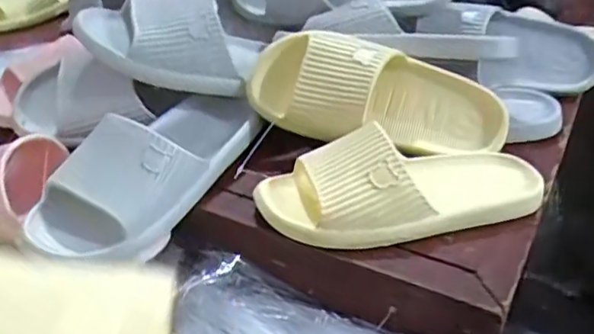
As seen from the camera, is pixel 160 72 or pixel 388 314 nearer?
pixel 388 314

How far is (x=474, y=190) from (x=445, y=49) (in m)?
0.144

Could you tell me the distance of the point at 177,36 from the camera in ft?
1.824

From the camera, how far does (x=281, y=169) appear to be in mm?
613

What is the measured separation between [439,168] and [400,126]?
0.062 m

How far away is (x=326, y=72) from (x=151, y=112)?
0.589 ft

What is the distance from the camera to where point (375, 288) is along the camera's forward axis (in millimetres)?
465

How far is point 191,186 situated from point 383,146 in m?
0.170

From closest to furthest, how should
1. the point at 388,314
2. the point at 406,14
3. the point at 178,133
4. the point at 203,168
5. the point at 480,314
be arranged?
the point at 480,314, the point at 388,314, the point at 203,168, the point at 178,133, the point at 406,14

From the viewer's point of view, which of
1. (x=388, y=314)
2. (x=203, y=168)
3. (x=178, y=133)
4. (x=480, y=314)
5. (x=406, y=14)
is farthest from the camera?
(x=406, y=14)

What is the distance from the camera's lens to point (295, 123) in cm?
55.9

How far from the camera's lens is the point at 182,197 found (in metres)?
0.501

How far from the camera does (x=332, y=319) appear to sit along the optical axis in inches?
18.49

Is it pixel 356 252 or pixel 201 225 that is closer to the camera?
pixel 356 252

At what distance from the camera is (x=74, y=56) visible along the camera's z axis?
0.588 metres

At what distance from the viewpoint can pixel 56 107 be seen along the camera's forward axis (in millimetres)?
586

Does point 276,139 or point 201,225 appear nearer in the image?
point 201,225

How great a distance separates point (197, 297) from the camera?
501mm

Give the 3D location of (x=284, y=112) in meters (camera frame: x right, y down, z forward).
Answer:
(-0.012, -0.052, 0.557)

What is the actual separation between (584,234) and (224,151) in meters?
1.106

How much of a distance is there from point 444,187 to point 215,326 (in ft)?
0.831

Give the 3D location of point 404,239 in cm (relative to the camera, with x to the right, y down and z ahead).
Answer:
(8.8, 5.9, 47.6)

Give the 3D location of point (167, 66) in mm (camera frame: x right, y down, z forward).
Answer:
(-125, -97, 563)
